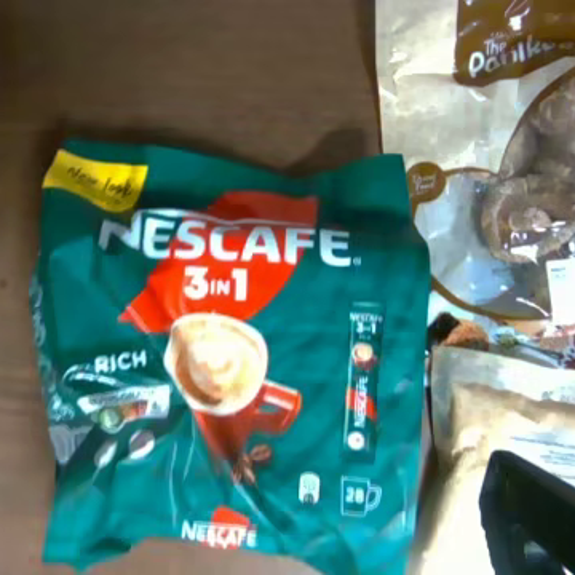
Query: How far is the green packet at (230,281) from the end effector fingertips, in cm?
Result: Right now, the green packet at (230,281) is 16.0 cm from the gripper tips.
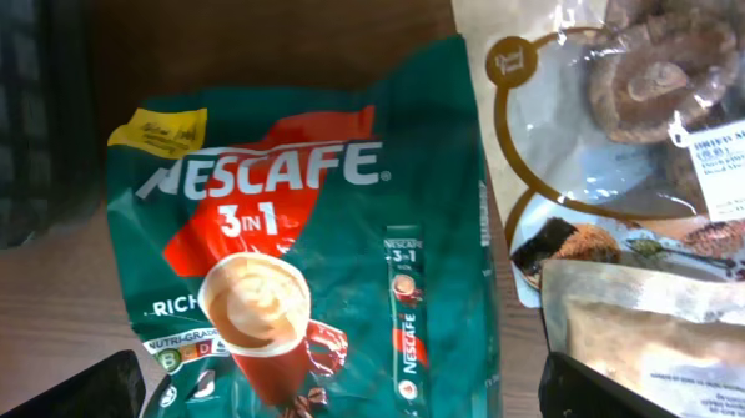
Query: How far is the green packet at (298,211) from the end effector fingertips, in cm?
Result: Right now, the green packet at (298,211) is 9.0 cm from the gripper tips.
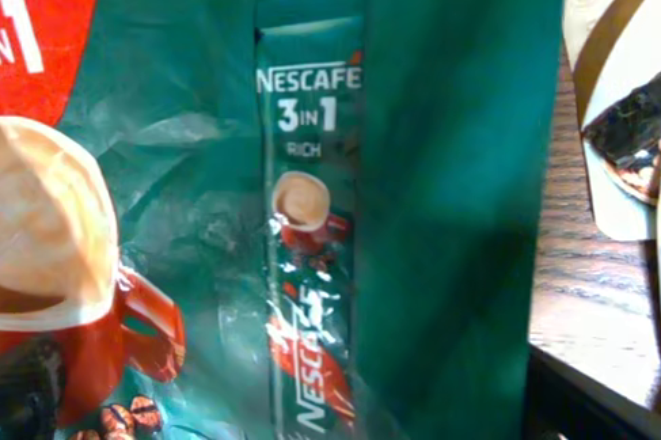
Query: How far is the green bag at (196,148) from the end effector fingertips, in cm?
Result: Right now, the green bag at (196,148) is 4.9 cm from the gripper tips.
